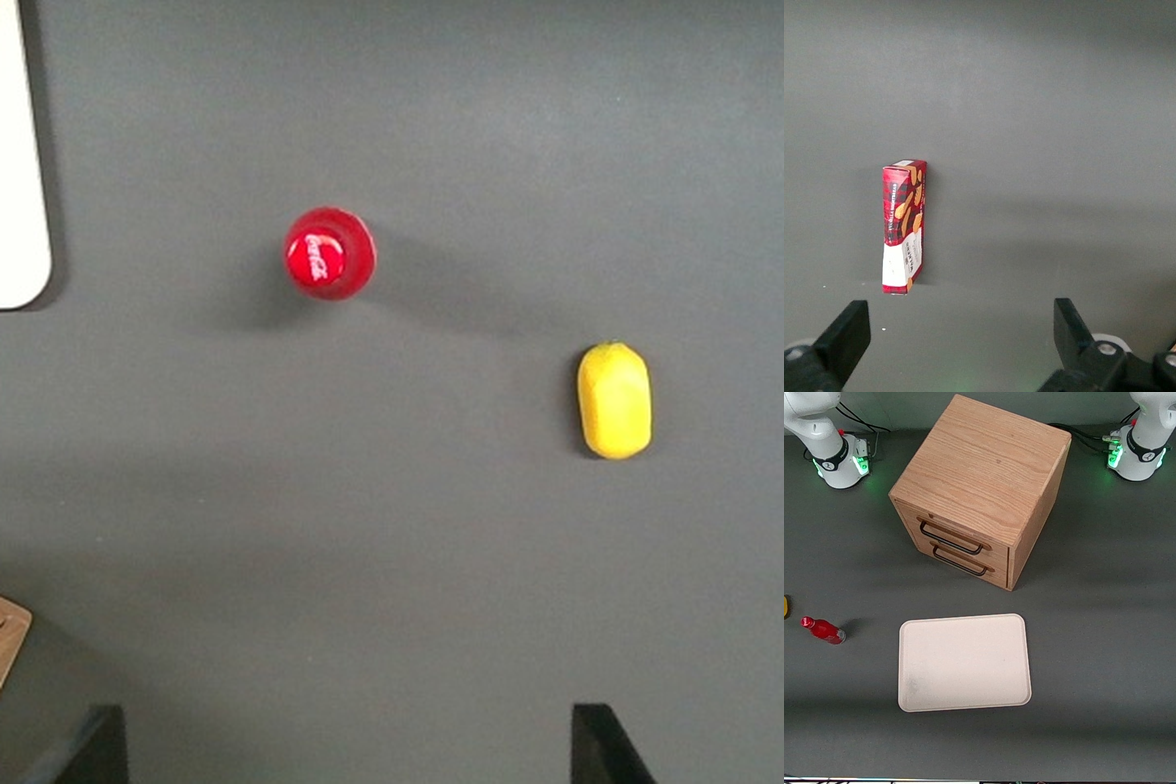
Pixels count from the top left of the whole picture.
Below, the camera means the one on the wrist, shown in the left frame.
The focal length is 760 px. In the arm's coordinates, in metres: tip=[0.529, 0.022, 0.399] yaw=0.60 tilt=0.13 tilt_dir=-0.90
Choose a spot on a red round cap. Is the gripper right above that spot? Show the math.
Red round cap: at (332, 256)
Where the gripper would land: (370, 391)
Gap right in the picture ≈ -0.011 m
Gap up in the picture ≈ 0.094 m
Picture right, in the arm's axes = (cos(yaw), sin(yaw)) = (cos(0.60), sin(0.60)) = (0.825, 0.565)
Picture up, in the arm's axes = (-sin(yaw), cos(yaw)) = (-0.565, 0.825)
Move = gap right * picture right + gap up * picture up = -0.011 * (0.825, 0.565) + 0.094 * (-0.565, 0.825) = (-0.062, 0.071) m
Goal = tip + move = (0.529, 0.022) + (-0.062, 0.071) = (0.467, 0.093) m
Distance to move = sqrt((-0.062)^2 + 0.071^2) = 0.094 m
Lined up (within 0.02 m)? 0.094 >= 0.02, so no
